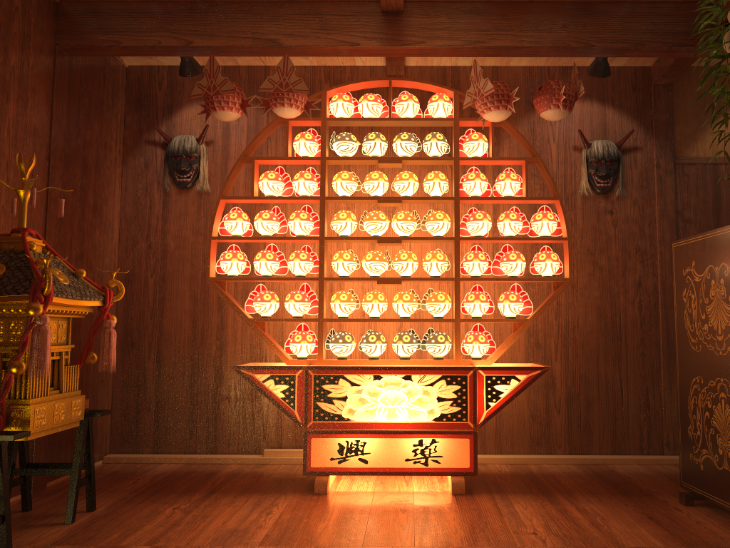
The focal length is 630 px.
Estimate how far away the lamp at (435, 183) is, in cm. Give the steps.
Edge pixels: (422, 183), (448, 183)
Physical size ≈ 14.2 cm
Size in pixels = 448 − 422 = 26 px
Distance = focal length × physical size / size in pixels = 630 × 14.2 / 26 = 344.1 cm
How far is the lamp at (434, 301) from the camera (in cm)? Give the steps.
Edge pixels: (424, 294), (448, 311)
Physical size ≈ 16.2 cm
Size in pixels = √((448 − 424)² + (311 − 294)²) = 29 px
Distance = focal length × physical size / size in pixels = 630 × 16.2 / 29 = 351.9 cm
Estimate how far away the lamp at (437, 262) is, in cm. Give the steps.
Edge pixels: (425, 271), (446, 255)
Physical size ≈ 14.5 cm
Size in pixels = √((446 − 425)² + (271 − 255)²) = 26 px
Distance = focal length × physical size / size in pixels = 630 × 14.5 / 26 = 351.3 cm
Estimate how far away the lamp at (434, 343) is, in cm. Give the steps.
Edge pixels: (424, 334), (448, 352)
Physical size ≈ 16.2 cm
Size in pixels = √((448 − 424)² + (352 − 334)²) = 30 px
Distance = focal length × physical size / size in pixels = 630 × 16.2 / 30 = 340.2 cm
